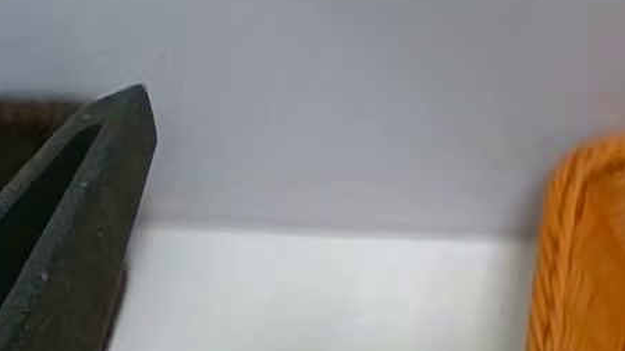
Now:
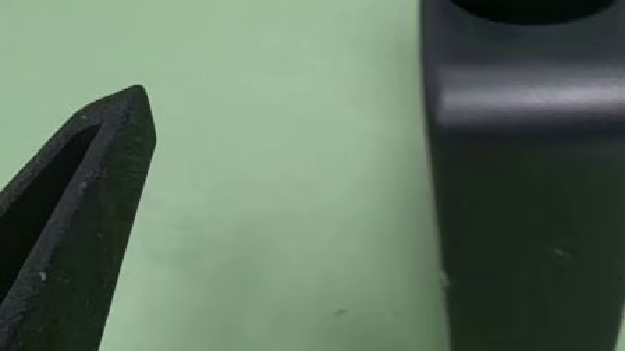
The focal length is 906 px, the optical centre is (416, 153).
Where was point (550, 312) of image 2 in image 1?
out of view
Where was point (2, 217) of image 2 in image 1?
on the gripper
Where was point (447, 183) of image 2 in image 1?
out of view
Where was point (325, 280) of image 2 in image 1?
out of view
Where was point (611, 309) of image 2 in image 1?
out of view
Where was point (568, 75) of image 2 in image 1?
out of view
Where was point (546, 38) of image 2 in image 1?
out of view
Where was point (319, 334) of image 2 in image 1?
out of view
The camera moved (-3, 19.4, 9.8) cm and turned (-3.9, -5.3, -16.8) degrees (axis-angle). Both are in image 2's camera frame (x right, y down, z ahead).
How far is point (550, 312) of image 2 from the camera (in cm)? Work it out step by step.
Match in image 1: out of view, so can't triangulate
Depth by eye ≈ 16.7 cm
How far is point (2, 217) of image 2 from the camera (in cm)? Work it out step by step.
Match in image 1: it moves with the camera, so can't triangulate
Depth by eye ≈ 8.8 cm
